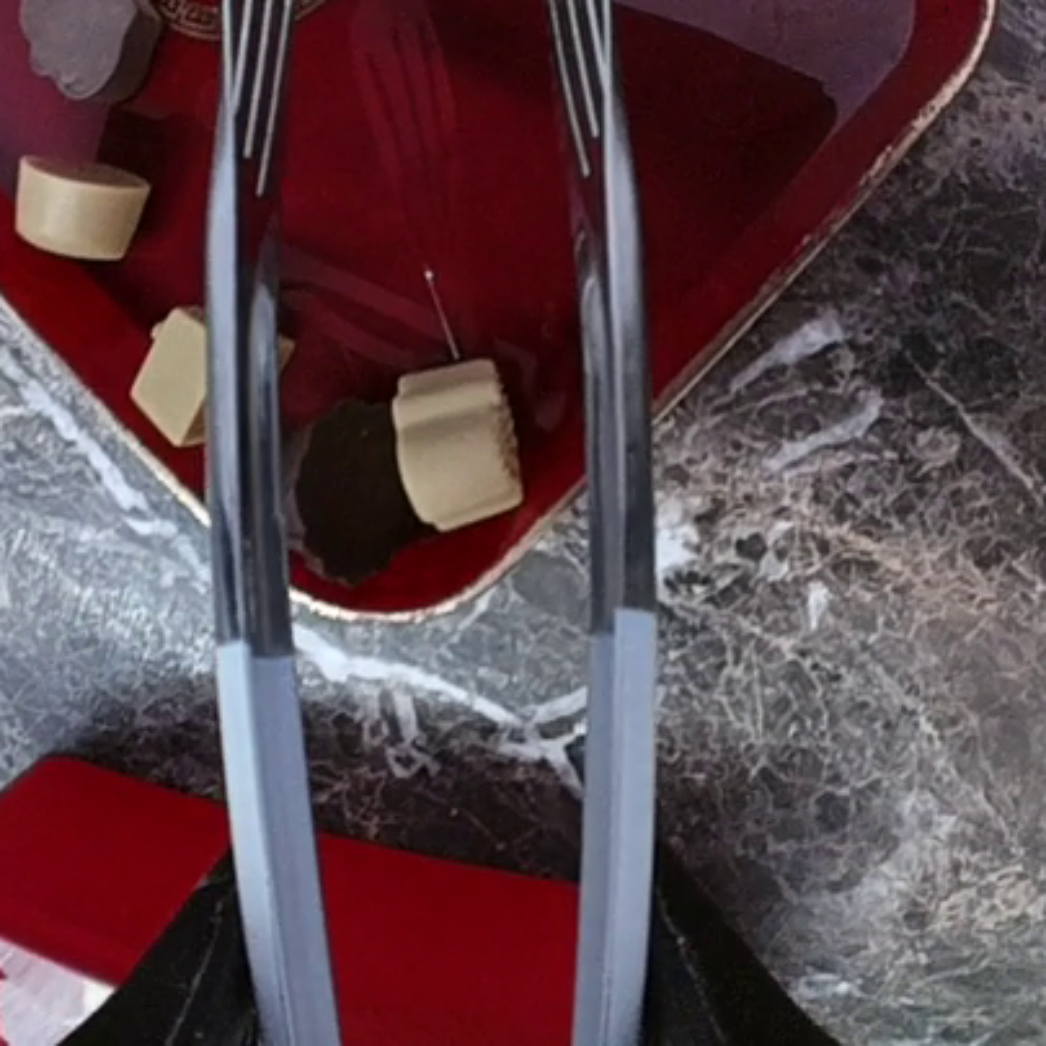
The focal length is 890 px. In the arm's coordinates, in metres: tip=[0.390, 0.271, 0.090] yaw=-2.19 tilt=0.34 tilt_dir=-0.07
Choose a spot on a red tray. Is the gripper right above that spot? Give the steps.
Red tray: pixel (856, 40)
Spot straight below the gripper: (518, 642)
Offset right in the image ≈ 0.060 m
Offset up in the image ≈ 0.111 m
Image right, in the arm's axes = (cos(yaw), sin(yaw)) = (cos(-2.19), sin(-2.19)) = (-0.580, -0.814)
Image up, in the arm's axes = (-sin(yaw), cos(yaw)) = (0.814, -0.580)
Move = offset right * image right + offset up * image up = 0.060 * (-0.580, -0.814) + 0.111 * (0.814, -0.580) = (0.056, -0.113) m
Goal = tip + move = (0.390, 0.271) + (0.056, -0.113) = (0.446, 0.158) m
Length of the move = sqrt(0.056^2 + (-0.113)^2) = 0.126 m
Lined up (within 0.02 m)? 0.126 >= 0.02, so no
